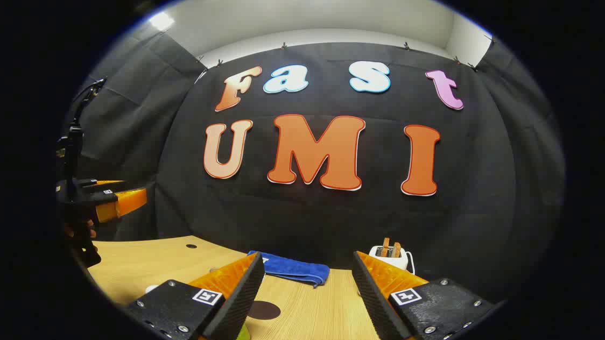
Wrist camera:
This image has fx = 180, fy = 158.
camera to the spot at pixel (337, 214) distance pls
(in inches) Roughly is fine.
20 inches.
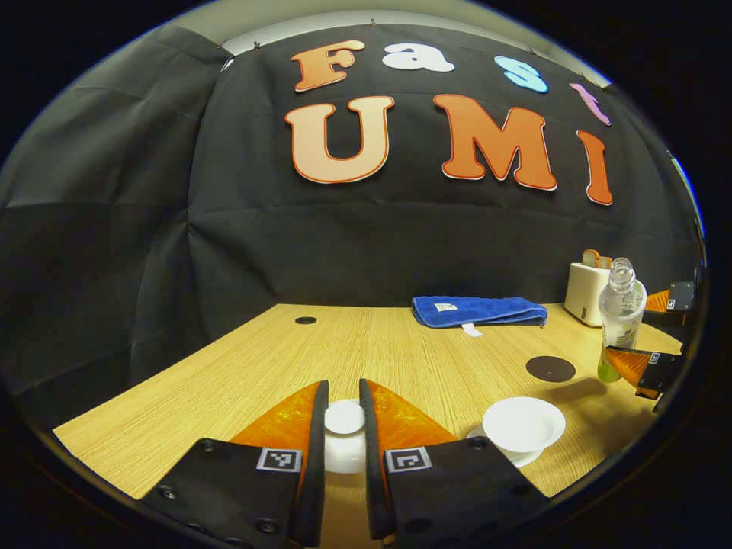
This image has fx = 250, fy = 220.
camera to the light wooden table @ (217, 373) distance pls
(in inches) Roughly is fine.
12 inches.
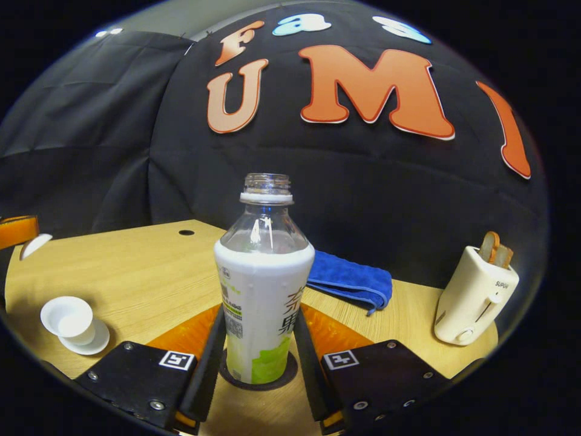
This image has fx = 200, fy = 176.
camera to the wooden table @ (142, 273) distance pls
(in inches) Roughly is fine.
11 inches.
